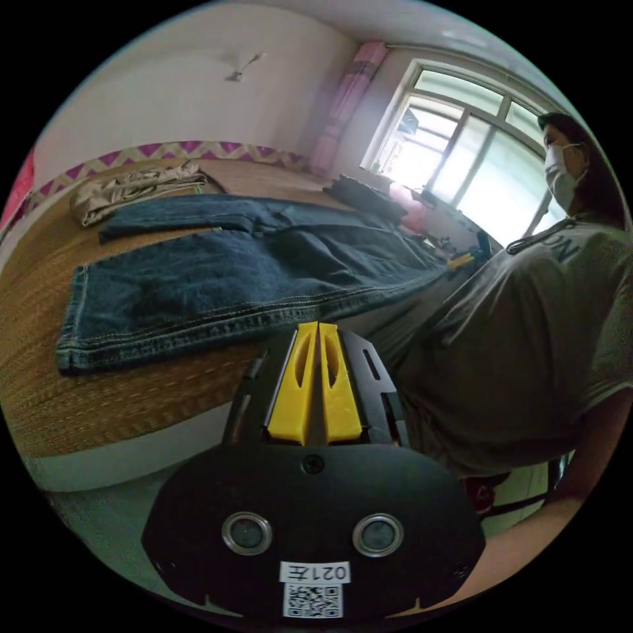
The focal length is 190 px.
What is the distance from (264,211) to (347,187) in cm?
66.0

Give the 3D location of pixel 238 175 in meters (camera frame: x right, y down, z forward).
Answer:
(-0.372, -0.669, 0.650)

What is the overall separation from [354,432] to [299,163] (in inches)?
98.07

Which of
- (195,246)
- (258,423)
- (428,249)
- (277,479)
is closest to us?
(277,479)

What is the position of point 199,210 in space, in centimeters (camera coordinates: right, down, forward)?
(-21.9, -20.3, 26.3)

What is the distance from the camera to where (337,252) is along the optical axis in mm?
324

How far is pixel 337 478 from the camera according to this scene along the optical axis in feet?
0.138

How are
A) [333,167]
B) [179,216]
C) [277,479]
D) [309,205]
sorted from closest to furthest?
[277,479] → [179,216] → [309,205] → [333,167]

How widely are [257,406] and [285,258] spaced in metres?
0.233

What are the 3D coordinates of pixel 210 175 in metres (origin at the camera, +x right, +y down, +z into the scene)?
(-0.448, -0.601, 0.545)

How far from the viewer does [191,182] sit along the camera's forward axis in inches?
13.09

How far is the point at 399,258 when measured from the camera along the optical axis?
1.538 ft

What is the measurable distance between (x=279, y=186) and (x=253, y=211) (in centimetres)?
46.0

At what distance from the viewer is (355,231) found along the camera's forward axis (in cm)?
43.8

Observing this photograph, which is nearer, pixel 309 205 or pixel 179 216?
pixel 179 216

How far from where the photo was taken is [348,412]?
0.222ft

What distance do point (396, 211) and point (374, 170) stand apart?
1.110 meters

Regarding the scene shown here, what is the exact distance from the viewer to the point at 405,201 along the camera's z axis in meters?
1.064

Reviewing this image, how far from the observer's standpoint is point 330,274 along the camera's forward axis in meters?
0.263

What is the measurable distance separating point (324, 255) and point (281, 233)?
88 mm

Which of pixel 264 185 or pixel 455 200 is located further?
pixel 455 200

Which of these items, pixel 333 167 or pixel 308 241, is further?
pixel 333 167

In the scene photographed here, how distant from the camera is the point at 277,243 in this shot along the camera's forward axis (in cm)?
27.9
